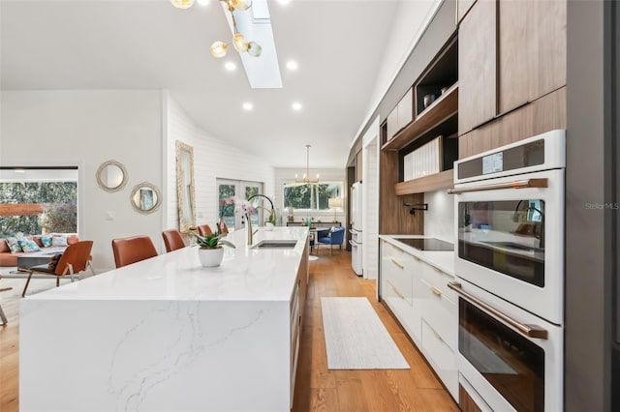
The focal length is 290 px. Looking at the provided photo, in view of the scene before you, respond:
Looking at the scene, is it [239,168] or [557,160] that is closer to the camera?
[557,160]

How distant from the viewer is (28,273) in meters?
3.90

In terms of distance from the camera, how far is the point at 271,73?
4.73 m

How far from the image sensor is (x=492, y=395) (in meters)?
1.28

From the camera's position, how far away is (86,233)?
15.6 ft

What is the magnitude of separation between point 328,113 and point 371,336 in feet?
13.2

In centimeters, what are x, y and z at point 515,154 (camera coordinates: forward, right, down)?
(114, 82, -21)

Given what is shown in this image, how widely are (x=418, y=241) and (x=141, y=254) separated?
2.66 m

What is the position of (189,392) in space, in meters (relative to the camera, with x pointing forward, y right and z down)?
(1.19, -0.50, 0.77)

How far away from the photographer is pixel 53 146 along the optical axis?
4.81 metres

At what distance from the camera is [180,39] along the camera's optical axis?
149 inches

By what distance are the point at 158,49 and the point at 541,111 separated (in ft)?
14.8

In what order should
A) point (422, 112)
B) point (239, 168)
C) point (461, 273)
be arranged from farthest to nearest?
point (239, 168) → point (422, 112) → point (461, 273)

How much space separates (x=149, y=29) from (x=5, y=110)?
331 centimetres

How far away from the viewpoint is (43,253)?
4902mm

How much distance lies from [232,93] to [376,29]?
255 centimetres

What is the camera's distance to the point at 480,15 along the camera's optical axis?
1.44 meters

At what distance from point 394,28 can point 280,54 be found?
1536 millimetres

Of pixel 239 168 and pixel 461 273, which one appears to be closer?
pixel 461 273

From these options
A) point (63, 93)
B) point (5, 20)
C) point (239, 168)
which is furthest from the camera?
point (239, 168)

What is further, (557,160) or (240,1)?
(240,1)

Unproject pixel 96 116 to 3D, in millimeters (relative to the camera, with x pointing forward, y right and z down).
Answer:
(4797, -3569, -1497)

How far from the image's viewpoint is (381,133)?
12.7 ft
